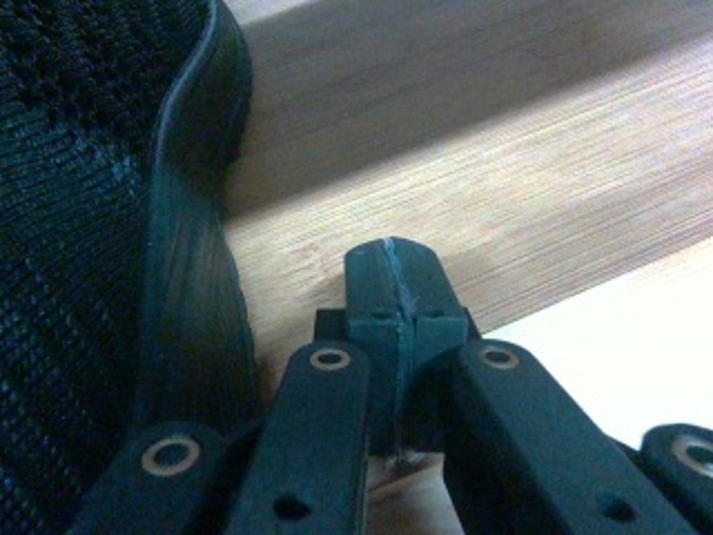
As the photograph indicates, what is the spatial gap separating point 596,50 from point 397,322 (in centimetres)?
13.0

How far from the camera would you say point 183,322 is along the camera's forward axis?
0.076 m

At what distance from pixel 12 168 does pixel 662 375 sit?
0.396ft

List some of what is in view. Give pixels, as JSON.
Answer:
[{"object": "black mesh shoe", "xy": [12, 257]}]

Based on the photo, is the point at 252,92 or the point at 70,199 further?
the point at 252,92

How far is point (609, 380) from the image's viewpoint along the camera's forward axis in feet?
0.335

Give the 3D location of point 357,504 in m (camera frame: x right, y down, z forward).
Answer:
(0.000, 0.024, 0.049)

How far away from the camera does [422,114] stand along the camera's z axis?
0.492 ft

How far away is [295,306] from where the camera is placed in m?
0.120

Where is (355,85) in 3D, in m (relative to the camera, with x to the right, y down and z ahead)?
(0.000, -0.061, 0.162)

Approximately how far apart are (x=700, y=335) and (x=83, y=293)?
0.118 meters

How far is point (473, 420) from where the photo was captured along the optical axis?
0.063 m

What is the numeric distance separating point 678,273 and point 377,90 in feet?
0.330

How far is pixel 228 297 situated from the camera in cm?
11.0

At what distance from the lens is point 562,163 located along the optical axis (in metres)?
0.132

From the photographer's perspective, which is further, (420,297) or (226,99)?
(226,99)

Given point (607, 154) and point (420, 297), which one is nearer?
point (420, 297)

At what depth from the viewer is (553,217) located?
124 mm
